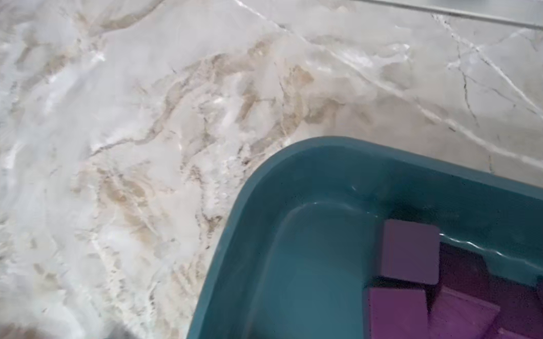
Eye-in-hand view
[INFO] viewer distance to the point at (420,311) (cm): 17.5
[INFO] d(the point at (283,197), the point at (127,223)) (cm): 11.7
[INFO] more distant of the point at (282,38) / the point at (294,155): point at (282,38)
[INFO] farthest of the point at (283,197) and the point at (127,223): point at (127,223)
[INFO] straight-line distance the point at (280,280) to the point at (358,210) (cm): 6.5
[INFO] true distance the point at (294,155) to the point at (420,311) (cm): 9.9
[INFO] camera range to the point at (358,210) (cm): 22.3
